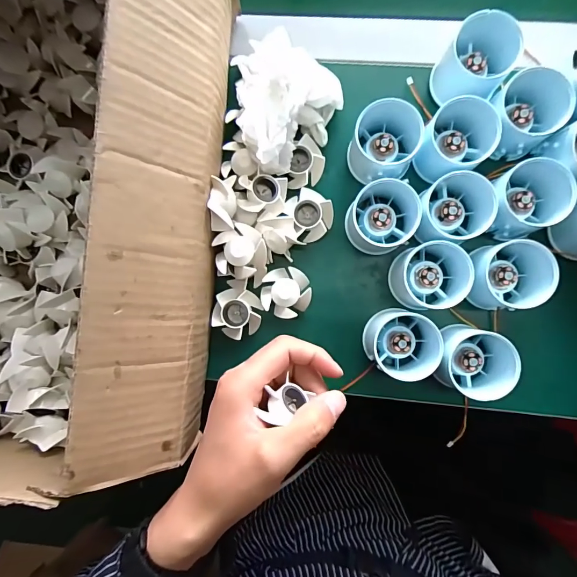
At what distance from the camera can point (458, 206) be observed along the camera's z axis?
0.301 metres

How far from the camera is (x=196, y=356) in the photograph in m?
0.301

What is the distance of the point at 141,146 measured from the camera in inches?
9.79

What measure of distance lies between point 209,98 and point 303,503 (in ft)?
1.470

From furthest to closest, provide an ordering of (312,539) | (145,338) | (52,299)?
(312,539), (52,299), (145,338)

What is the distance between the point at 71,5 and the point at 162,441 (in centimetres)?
36.0

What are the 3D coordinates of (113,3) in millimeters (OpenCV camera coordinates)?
(-106, -173, 230)

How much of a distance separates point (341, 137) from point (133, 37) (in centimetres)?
17.6

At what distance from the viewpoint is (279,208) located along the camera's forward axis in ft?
1.047

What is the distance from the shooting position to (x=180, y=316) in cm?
27.7

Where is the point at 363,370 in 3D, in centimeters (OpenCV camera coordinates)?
(6.6, 7.2, 33.0)

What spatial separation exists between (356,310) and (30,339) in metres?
0.278

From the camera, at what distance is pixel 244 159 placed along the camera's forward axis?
0.328 metres

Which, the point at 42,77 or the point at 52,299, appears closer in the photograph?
the point at 52,299

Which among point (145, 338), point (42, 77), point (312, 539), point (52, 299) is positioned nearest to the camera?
point (145, 338)

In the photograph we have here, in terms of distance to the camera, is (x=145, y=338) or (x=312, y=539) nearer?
(x=145, y=338)

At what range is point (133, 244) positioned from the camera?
0.813 ft

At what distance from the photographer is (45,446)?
284 millimetres

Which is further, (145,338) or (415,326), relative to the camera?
(415,326)

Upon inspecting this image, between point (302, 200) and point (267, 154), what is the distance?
5.3 centimetres

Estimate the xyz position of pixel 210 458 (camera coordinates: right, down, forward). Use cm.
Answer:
(-5.0, 10.8, 23.9)

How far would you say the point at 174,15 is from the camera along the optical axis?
26.0 cm

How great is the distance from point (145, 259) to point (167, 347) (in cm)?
6.5
